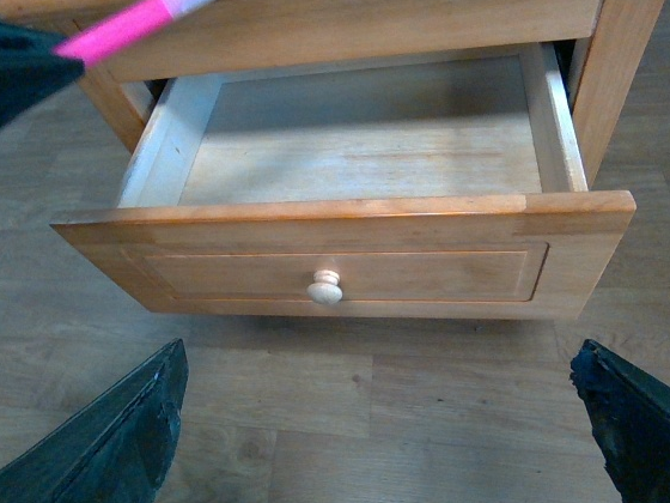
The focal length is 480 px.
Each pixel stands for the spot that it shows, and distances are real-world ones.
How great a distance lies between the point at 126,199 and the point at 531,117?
1.147 ft

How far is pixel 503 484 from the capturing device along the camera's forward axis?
542 mm

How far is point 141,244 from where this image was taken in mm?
344

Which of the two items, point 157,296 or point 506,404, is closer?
point 157,296

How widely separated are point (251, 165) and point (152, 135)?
95 millimetres

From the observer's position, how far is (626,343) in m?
0.594

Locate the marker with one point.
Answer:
[142, 18]

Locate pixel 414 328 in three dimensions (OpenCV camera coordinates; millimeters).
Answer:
(110, 106, 659)

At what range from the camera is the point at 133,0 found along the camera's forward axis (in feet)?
1.052

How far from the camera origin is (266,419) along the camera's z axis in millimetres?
631

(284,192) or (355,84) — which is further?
(355,84)

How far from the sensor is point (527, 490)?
1.753 ft

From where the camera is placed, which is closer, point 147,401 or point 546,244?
point 147,401

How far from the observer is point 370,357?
2.131ft

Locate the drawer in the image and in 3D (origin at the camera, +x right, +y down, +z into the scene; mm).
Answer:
[357,149], at (21, -97, 450)

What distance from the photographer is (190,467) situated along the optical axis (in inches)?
24.30

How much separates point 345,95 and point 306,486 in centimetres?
45.9

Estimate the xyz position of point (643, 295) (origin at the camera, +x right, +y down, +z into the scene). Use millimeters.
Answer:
(403, 57, 620)

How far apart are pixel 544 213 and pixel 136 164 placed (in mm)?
317
